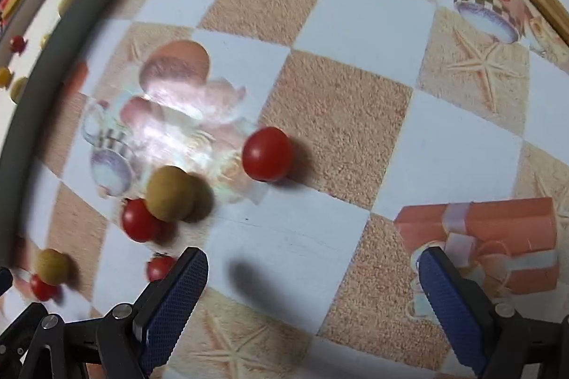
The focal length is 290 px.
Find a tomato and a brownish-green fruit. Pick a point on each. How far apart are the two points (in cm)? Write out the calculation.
Tomato: at (268, 150), depth ≈ 11.5 cm
Brownish-green fruit: at (172, 190), depth ≈ 11.9 cm
Offset across the image ≈ 4.8 cm
Depth offset = 11.9 − 11.5 = 0.4 cm
Straight-line distance = √(offset across the image² + depth offset²) = √(4.8² + 0.4²) = 4.8 cm
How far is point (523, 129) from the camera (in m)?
0.12
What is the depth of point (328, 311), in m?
0.12
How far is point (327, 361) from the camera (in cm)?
11.5
